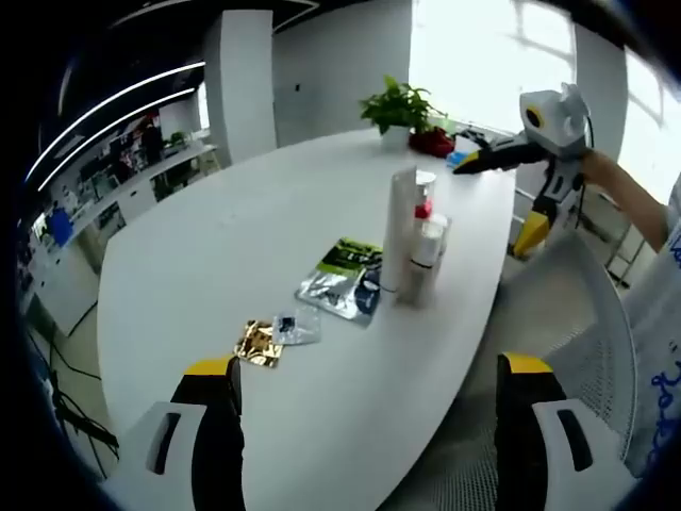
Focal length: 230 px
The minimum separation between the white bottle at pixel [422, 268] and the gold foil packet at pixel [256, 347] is 16.7cm.
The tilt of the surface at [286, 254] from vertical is 90°.
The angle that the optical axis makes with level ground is 40°.
